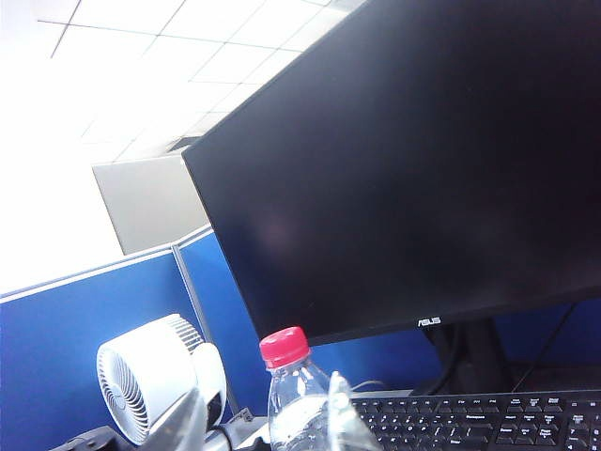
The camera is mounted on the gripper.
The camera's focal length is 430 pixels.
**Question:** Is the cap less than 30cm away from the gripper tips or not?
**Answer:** yes

